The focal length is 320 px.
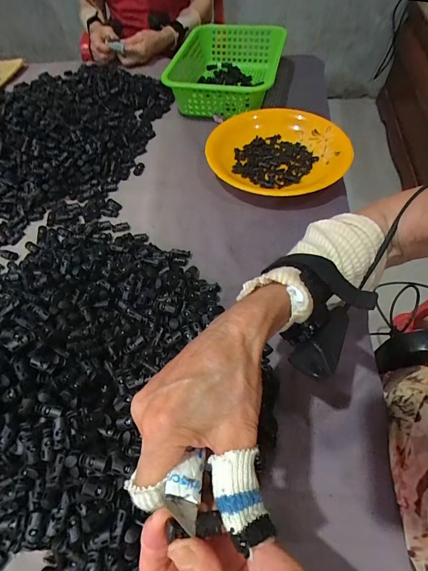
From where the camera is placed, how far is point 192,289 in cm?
43.7

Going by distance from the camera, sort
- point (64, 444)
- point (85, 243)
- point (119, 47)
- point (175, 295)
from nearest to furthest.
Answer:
1. point (64, 444)
2. point (175, 295)
3. point (85, 243)
4. point (119, 47)

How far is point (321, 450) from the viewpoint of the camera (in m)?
0.33

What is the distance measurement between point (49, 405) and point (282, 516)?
24.8cm

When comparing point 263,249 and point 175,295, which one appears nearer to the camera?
point 175,295

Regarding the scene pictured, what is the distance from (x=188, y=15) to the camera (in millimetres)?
872

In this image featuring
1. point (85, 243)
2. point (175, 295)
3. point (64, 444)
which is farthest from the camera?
point (85, 243)

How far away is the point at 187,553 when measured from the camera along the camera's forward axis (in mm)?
155

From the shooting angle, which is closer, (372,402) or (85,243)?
(372,402)

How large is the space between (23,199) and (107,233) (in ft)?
0.57

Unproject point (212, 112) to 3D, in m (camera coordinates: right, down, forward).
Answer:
(-0.003, -0.365, 0.684)

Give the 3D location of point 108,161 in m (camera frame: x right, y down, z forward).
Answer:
(-0.193, -0.226, 0.590)

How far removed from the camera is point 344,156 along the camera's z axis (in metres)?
0.56

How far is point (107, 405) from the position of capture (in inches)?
13.06

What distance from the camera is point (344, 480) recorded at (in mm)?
319

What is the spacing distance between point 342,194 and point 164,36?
0.64 metres

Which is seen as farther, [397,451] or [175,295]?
[175,295]

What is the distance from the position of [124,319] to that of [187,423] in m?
0.27

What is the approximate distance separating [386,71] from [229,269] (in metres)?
1.71

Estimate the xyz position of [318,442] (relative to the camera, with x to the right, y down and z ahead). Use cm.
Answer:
(10.9, 16.4, 33.8)

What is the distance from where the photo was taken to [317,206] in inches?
20.97

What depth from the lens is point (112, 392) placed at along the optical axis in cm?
35.3

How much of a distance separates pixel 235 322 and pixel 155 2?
942 mm
